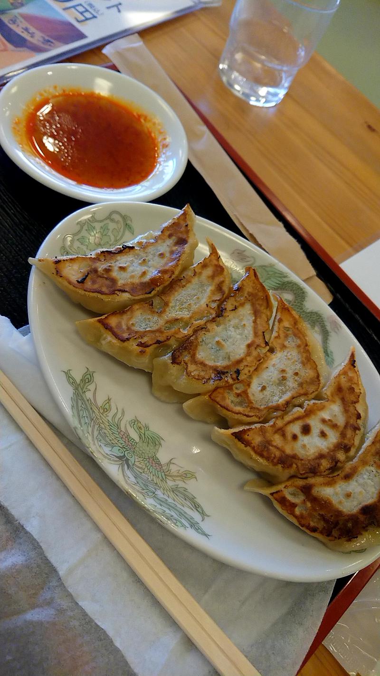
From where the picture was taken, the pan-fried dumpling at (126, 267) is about 335 mm away.
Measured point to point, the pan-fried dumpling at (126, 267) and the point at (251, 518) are 150 mm apart.
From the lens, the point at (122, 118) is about 442 mm away.
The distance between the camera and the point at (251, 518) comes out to 310 mm.
